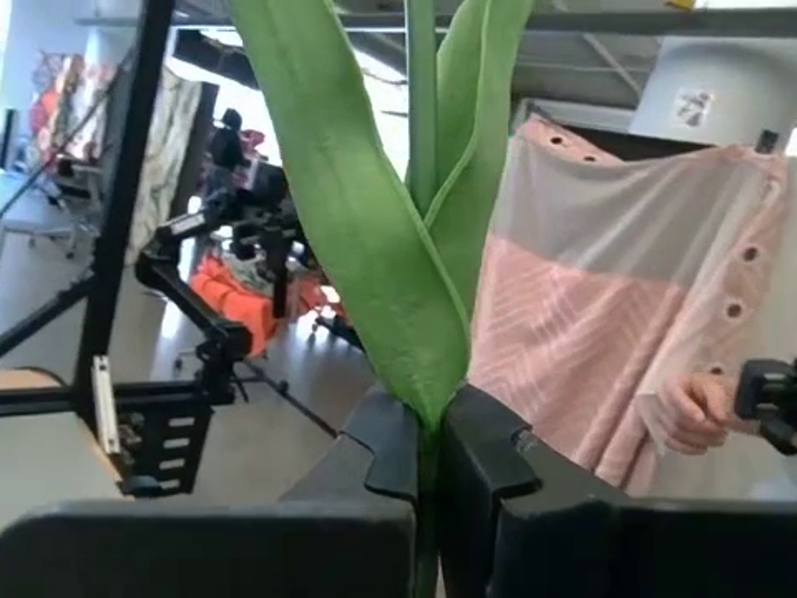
Compared with the leaf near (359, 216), the jaws are further to the right in the image.
The displacement taking the leaf near (359, 216) to the green stem near (422, 173), expressed in the camera's left/right, up/down and forward/back, is 0.4 inches to the right, 0.3 inches up and 0.2 inches forward.
